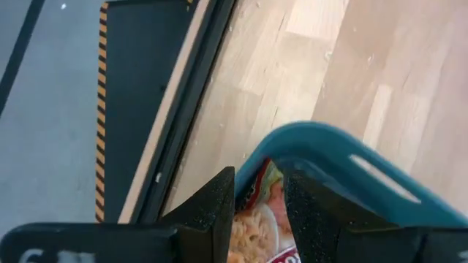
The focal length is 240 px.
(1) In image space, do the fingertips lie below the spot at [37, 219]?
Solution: No.
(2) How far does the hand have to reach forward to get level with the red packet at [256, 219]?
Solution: The red packet at [256, 219] is 34 mm ahead.
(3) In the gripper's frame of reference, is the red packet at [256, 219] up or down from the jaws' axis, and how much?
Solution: The gripper should go 53 mm down.
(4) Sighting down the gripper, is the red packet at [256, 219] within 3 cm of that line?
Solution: no
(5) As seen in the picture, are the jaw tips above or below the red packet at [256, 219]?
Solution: The jaw tips appear above the red packet at [256, 219] in the picture.
